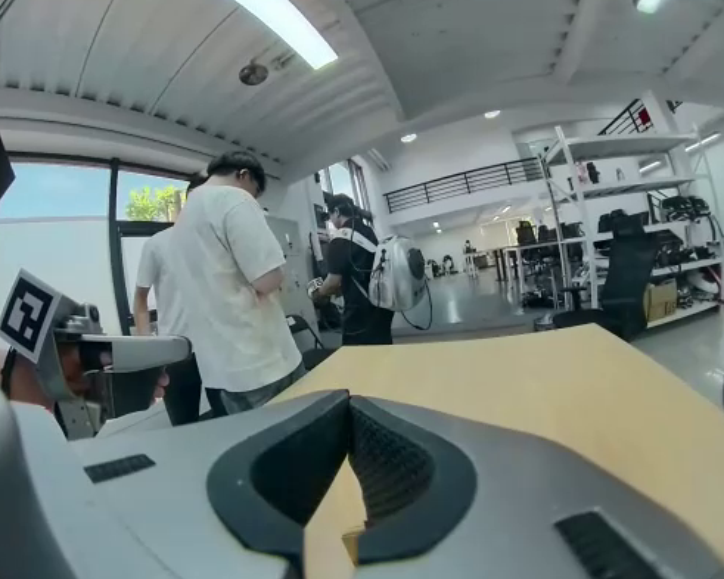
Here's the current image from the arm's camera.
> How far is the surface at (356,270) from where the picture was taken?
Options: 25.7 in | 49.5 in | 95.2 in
49.5 in
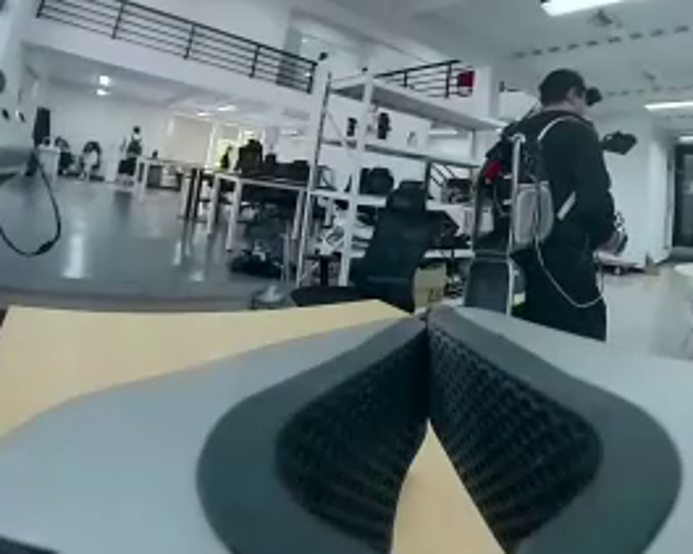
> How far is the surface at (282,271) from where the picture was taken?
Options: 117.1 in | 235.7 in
117.1 in
